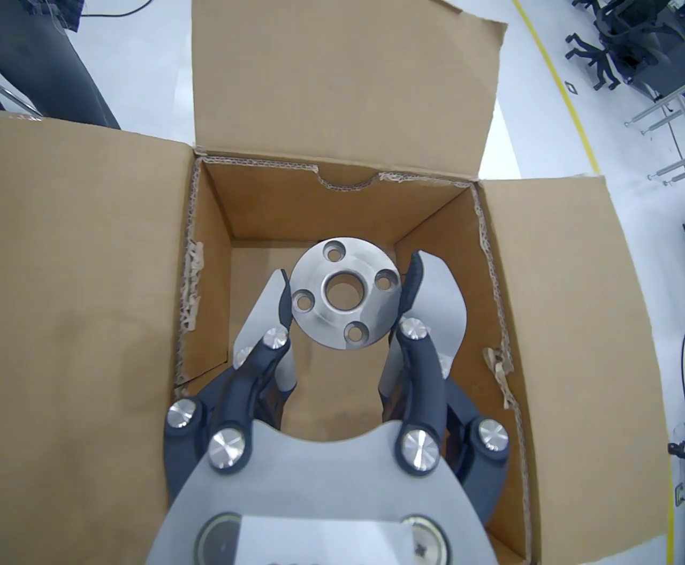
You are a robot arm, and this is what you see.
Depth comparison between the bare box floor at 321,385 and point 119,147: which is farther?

The bare box floor at 321,385 is more distant.

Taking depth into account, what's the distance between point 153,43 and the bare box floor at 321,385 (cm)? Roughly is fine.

It's about 161 cm.

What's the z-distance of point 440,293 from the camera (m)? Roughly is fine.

Approximately 0.09 m.

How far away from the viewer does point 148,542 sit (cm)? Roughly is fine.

Looks like 12 cm.

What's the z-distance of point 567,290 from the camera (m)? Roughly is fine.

It's roughly 0.19 m from the lens.

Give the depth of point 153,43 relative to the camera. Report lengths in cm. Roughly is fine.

It's about 107 cm away.

